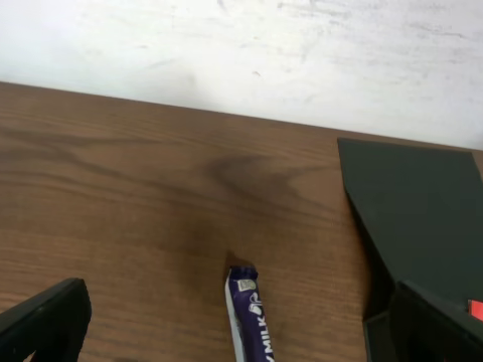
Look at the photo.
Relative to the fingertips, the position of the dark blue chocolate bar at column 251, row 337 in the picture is lower.
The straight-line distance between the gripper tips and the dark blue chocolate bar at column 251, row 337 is 22.1cm.
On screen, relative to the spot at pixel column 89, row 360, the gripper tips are higher.
